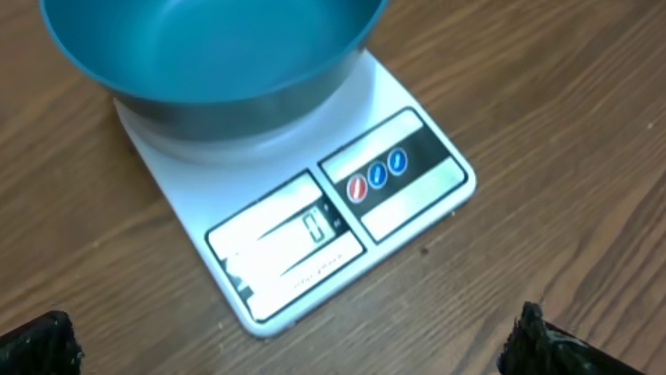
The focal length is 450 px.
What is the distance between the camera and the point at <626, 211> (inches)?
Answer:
Close to 10.7 in.
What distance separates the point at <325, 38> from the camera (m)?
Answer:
0.267 m from the camera.
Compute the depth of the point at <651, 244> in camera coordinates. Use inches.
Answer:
It's 10.4 in away.
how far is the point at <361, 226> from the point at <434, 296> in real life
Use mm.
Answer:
Estimated: 54 mm.
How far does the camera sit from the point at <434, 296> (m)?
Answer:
Roughly 0.248 m.
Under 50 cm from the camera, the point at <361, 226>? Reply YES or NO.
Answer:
YES
